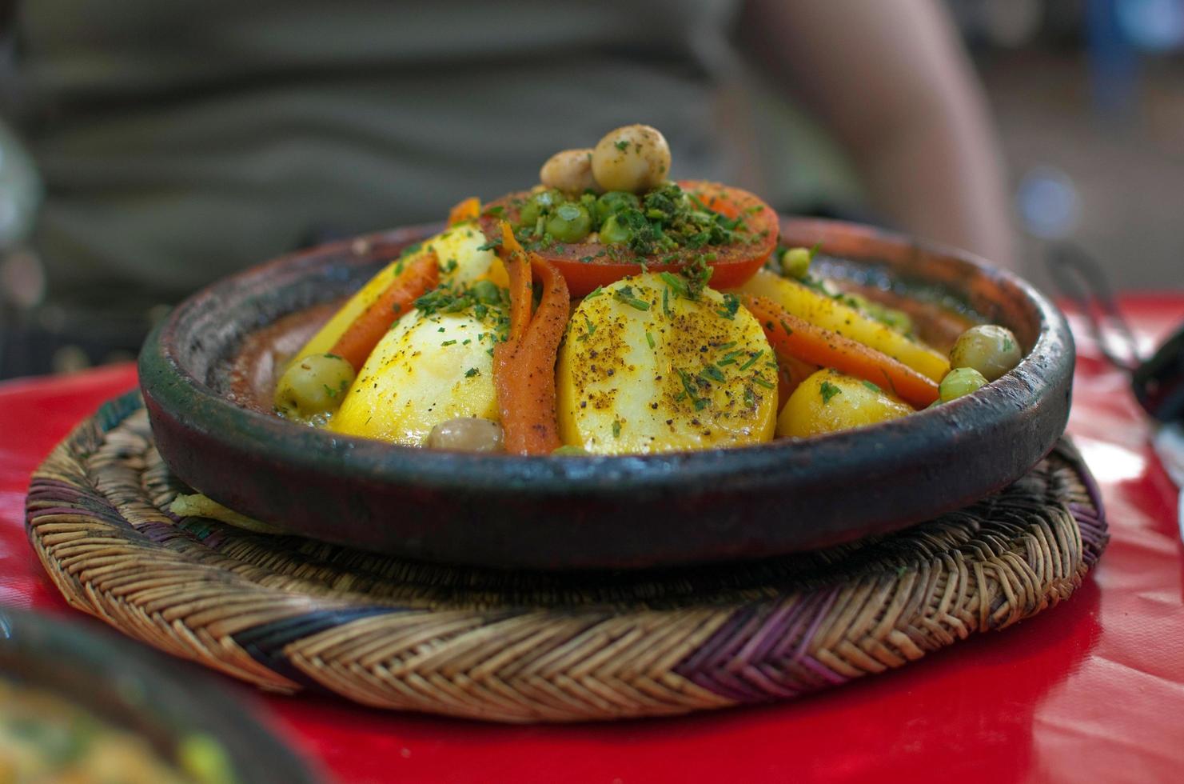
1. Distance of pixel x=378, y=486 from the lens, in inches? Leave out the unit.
14
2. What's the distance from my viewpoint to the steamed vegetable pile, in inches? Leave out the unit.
17
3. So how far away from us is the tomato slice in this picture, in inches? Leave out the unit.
17
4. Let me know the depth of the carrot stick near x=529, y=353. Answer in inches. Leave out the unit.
17
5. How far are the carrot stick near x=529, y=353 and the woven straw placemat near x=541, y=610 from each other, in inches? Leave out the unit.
3
